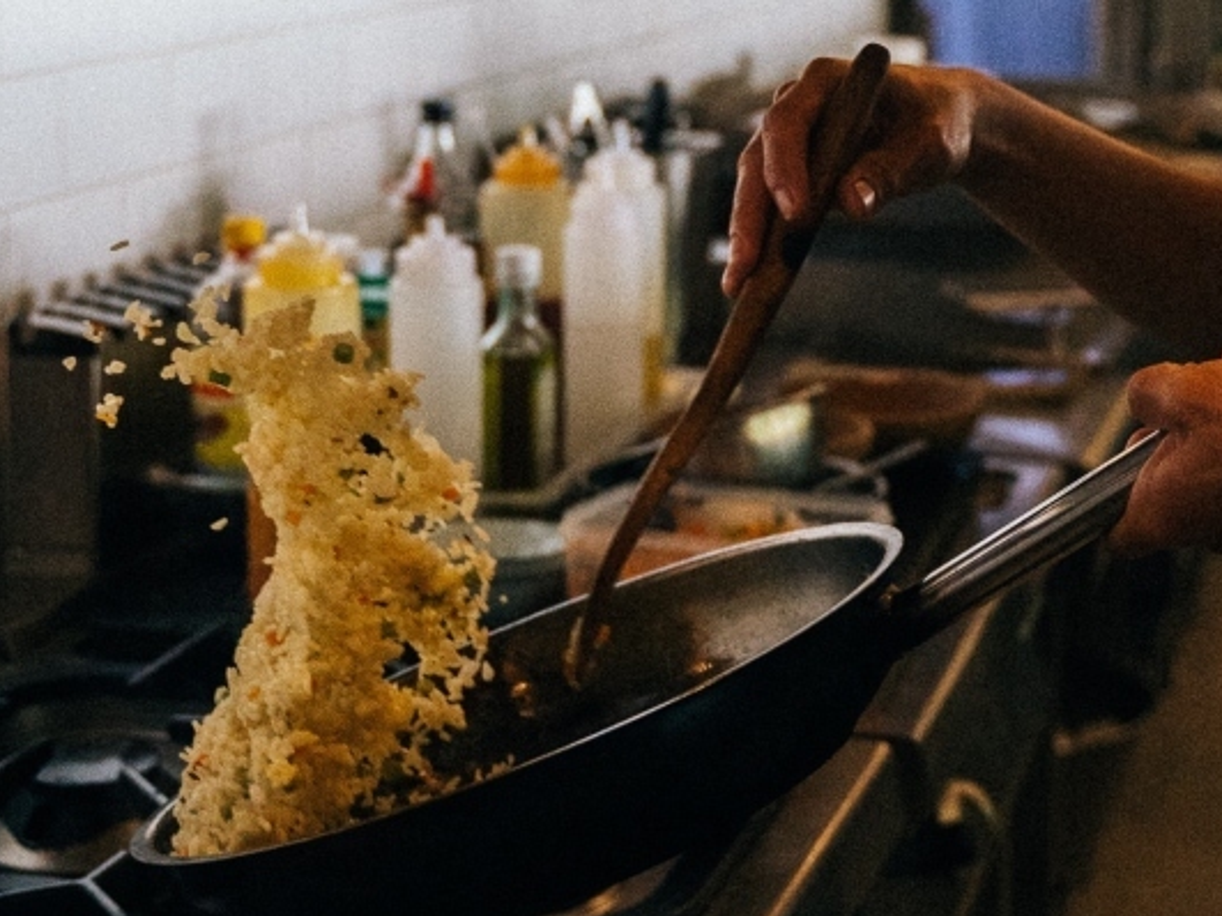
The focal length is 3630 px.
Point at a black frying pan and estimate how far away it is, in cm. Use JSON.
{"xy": [647, 723], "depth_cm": 158.4}
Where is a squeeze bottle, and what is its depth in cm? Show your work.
Position in the image: (440, 332)
Opposite edges: (426, 222), (459, 459)
Span in pixels = √((459 − 426)² + (459 − 222)²) = 239 px
Actual span ≈ 15.2 cm
Depth = focal length × actual span / span in pixels = 3630 × 15.2 / 239 = 230.9 cm
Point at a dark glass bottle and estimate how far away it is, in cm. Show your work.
Position in the image: (521, 378)
Opposite edges: (518, 247), (521, 489)
Span in pixels = √((521 − 518)² + (489 − 247)²) = 242 px
Actual span ≈ 16.0 cm
Depth = focal length × actual span / span in pixels = 3630 × 16.0 / 242 = 240.0 cm
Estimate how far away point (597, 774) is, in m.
1.584
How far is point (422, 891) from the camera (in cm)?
159.0
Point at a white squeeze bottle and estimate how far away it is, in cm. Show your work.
Position in the image: (613, 302)
Opposite edges: (599, 459), (622, 130)
Span in pixels = √((622 − 599)² + (459 − 130)²) = 330 px
Actual span ≈ 23.4 cm
Depth = focal length × actual span / span in pixels = 3630 × 23.4 / 330 = 257.4 cm
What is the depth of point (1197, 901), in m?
3.322
